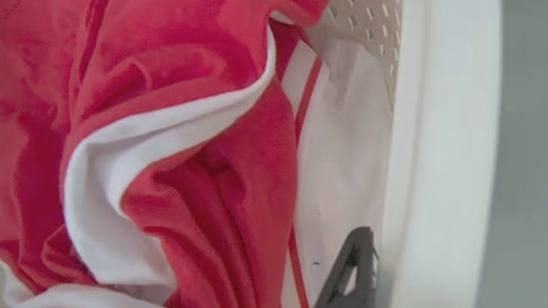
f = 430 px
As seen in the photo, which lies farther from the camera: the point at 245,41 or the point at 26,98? The point at 26,98.
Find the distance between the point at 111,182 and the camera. Approx. 13.9 centimetres.
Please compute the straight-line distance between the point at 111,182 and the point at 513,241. Approx. 16.1 centimetres.
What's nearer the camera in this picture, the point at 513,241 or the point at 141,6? The point at 141,6.
